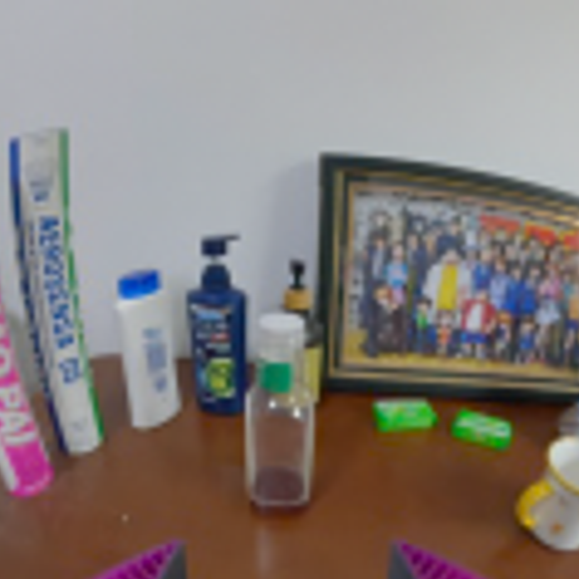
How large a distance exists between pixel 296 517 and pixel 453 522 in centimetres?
16.7

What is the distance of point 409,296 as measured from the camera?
1.968ft

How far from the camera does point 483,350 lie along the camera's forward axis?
0.60 metres

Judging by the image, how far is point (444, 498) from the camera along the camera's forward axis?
1.342ft

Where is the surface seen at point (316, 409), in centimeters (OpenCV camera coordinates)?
(3.8, 16.5, 57.8)

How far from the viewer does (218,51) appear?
1.923ft

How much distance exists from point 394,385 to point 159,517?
38.1 centimetres

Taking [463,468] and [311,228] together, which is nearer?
[463,468]

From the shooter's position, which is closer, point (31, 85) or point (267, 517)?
point (267, 517)

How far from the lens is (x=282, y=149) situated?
0.63 meters

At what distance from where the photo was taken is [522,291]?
23.08 inches

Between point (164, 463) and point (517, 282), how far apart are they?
1.821 ft

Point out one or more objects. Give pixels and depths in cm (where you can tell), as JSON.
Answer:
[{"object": "wooden table", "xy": [282, 576], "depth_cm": 31.3}, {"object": "clear bottle", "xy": [282, 414]}]

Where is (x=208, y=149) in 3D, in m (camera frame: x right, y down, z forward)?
(-0.122, -0.221, 0.633)

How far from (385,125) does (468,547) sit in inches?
22.52

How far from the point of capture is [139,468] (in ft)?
1.46

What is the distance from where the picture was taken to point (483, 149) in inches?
23.95

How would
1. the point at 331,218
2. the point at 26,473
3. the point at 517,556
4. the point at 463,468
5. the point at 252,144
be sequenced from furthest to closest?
the point at 252,144
the point at 331,218
the point at 463,468
the point at 26,473
the point at 517,556
